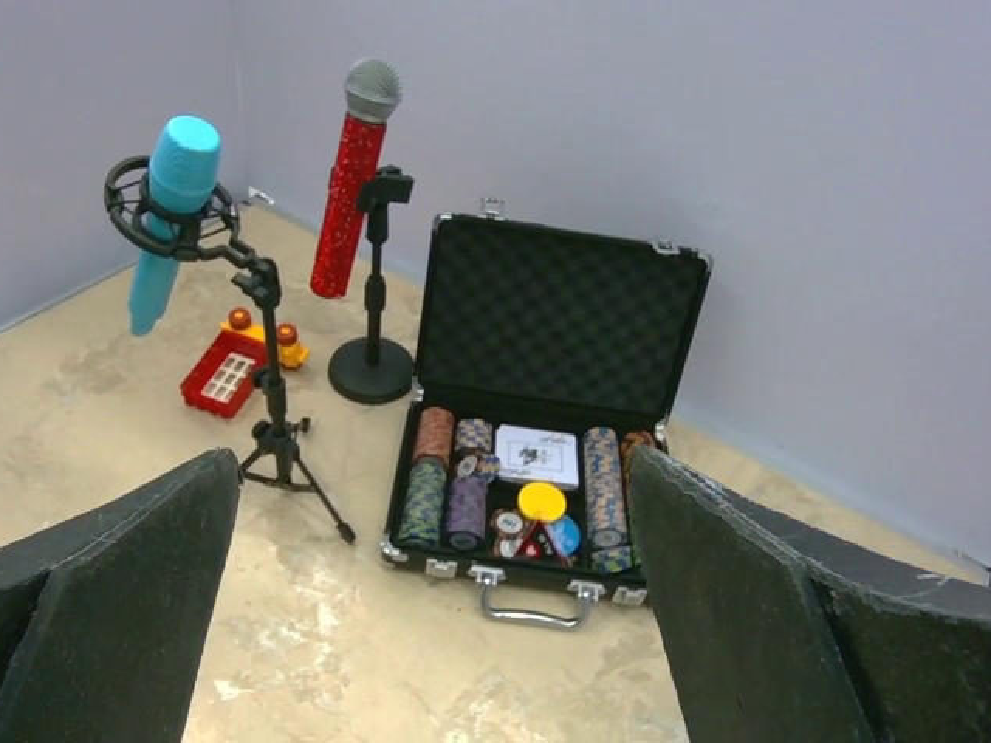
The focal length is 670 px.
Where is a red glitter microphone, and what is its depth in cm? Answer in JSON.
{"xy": [372, 85], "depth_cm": 57.0}
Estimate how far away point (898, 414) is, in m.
0.712
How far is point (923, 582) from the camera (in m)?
0.079
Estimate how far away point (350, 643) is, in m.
0.607
